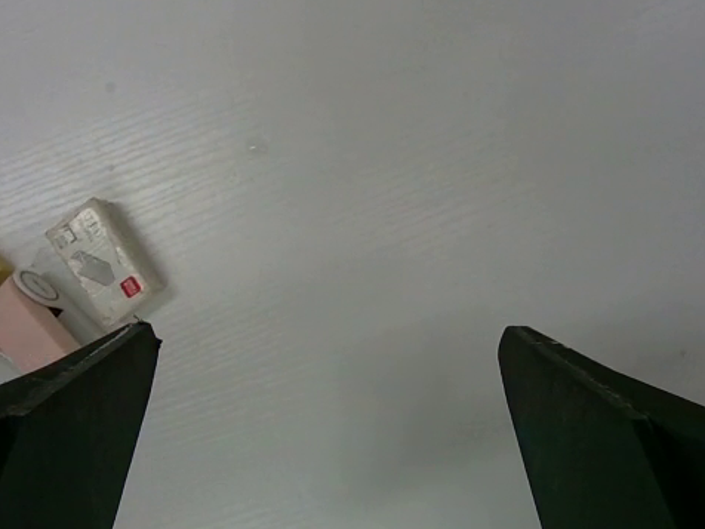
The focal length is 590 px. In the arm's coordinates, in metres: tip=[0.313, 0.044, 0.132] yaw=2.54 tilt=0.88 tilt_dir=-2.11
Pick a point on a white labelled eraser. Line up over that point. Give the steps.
White labelled eraser: at (102, 260)
Where the gripper would land: (347, 305)
Gap right in the picture ≈ -0.115 m
Gap up in the picture ≈ 0.022 m
Picture right, in the arm's axes = (cos(yaw), sin(yaw)) = (cos(2.54), sin(2.54)) = (-0.824, 0.566)
Picture up, in the arm's axes = (-sin(yaw), cos(yaw)) = (-0.566, -0.824)
Move = gap right × picture right + gap up × picture up = -0.115 × (-0.824, 0.566) + 0.022 × (-0.566, -0.824) = (0.082, -0.083) m
New position = tip + move = (0.313, 0.044) + (0.082, -0.083) = (0.395, -0.039) m
Distance to move = √(0.082² + (-0.083)²) = 0.117 m
Lined up to begin with (within 0.02 m)? 0.117 ≥ 0.02, so no
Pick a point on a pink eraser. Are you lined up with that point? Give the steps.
Pink eraser: at (34, 319)
Where the gripper would land: (347, 305)
Gap right in the picture ≈ -0.138 m
Gap up in the picture ≈ -0.005 m
Picture right, in the arm's axes = (cos(yaw), sin(yaw)) = (cos(2.54), sin(2.54)) = (-0.824, 0.566)
Picture up, in the arm's axes = (-sin(yaw), cos(yaw)) = (-0.566, -0.824)
Move = gap right × picture right + gap up × picture up = -0.138 × (-0.824, 0.566) + (-0.005) × (-0.566, -0.824) = (0.117, -0.074) m
New position = tip + move = (0.313, 0.044) + (0.117, -0.074) = (0.430, -0.030) m
Distance to move = √(0.117² + (-0.074)²) = 0.138 m
Lined up (within 0.02 m)? 0.138 ≥ 0.02, so no
